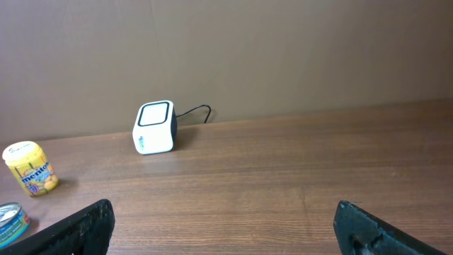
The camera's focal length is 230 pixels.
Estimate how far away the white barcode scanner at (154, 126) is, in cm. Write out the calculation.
True span ≈ 9.8 cm
Edges: (133, 130), (176, 124)
Apparent span = √((176 − 133)² + (130 − 124)²) = 43 px
Depth = focal length × true span ÷ apparent span = 230 × 9.8 ÷ 43 = 52.4 cm
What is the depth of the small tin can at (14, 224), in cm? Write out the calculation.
True span ≈ 5.8 cm
Edges: (14, 202), (14, 239)
Apparent span = 239 − 202 = 37 px
Depth = focal length × true span ÷ apparent span = 230 × 5.8 ÷ 37 = 36.1 cm
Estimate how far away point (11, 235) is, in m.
0.347
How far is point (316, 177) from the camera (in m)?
0.381
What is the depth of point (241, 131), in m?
0.573
